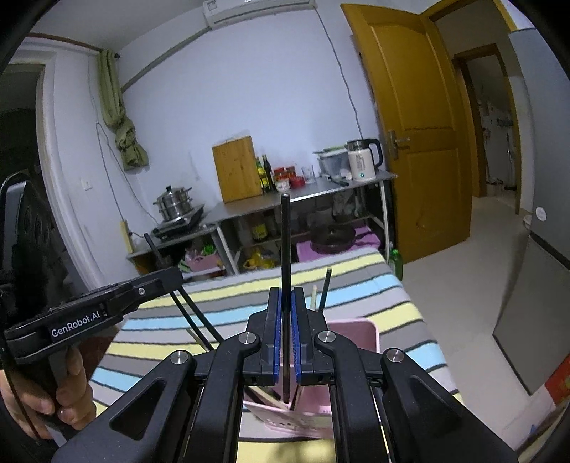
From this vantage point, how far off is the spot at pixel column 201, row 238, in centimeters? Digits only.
132.5

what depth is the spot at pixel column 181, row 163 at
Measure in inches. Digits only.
59.7

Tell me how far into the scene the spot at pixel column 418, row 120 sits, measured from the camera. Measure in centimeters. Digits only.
108.4

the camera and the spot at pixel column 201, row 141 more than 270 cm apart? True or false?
false

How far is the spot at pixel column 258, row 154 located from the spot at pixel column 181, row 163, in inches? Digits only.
24.3

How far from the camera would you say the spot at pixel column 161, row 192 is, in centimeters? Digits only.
159.2

